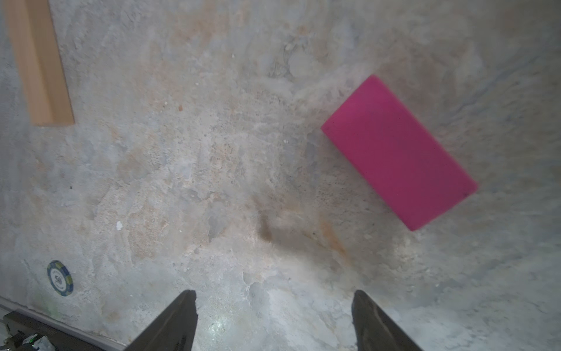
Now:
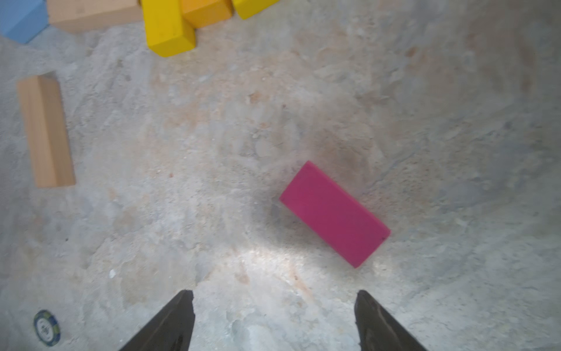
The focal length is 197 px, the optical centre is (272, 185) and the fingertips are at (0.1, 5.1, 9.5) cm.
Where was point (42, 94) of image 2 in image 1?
[28, 9]
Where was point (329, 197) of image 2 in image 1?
[394, 124]
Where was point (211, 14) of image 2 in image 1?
out of view
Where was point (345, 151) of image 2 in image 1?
[421, 61]
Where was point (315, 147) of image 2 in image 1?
[376, 57]
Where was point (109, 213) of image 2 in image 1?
[112, 157]
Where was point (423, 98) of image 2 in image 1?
out of view
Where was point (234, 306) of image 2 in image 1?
[253, 267]
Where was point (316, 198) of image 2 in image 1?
[374, 126]
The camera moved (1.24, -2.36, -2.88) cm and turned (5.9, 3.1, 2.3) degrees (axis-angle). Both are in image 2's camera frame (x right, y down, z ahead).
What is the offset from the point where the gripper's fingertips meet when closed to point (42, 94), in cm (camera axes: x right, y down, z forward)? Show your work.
Same point in image 1: (28, 9)
Lens distortion: small
Corrected for the turn = (28, 9) rotated by (-5.9, -3.1, -2.3) degrees = (15, 42)
Disparity in y = 42 − 94 = -52 px
Pixels from centre = 42 − 185 = -143 px
Depth = (focal length × move down − pixels from centre × move ahead) / disparity = (197 × (-2.36) − (-143) × (-2.88)) / (-52) = (-464.92 − 411.84) / (-52) = -876.76 / (-52) = 16.9 cm
Right of the camera ≈ -19.7 cm
Down from the camera ≈ -7.3 cm
Offset = (right, down, depth) − fingertips = (-19.7, -7.3, 16.9) − (0.1, 5.1, 9.5) = (-19.8, -12.4, 7.4) cm
Between the fingers? no
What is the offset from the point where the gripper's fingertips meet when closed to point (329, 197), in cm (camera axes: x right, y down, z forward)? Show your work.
Same point in image 1: (394, 124)
Lens distortion: small
Corrected for the turn = (394, 124) rotated by (-5.9, -3.1, -2.3) degrees = (375, 143)
Disparity in y = 143 − 197 = -54 px
Pixels from centre = 143 − 185 = -42 px
Depth = (focal length × move down − pixels from centre × move ahead) / disparity = (197 × (-2.36) − (-42) × (-2.88)) / (-54) = (-464.92 − 120.96) / (-54) = -585.88 / (-54) = 10.8 cm
Right of the camera = (x − centre x) × depth / focal length = (329 − 272) × 10.8 / 197 = 3.1 cm
Down from the camera = (y − centre y) × depth / focal length = (197 − 185) × 10.8 / 197 = 0.7 cm
Offset = (right, down, depth) − fingertips = (3.1, 0.7, 10.8) − (0.1, 5.1, 9.5) = (3.0, -4.4, 1.3) cm
Between the fingers? no
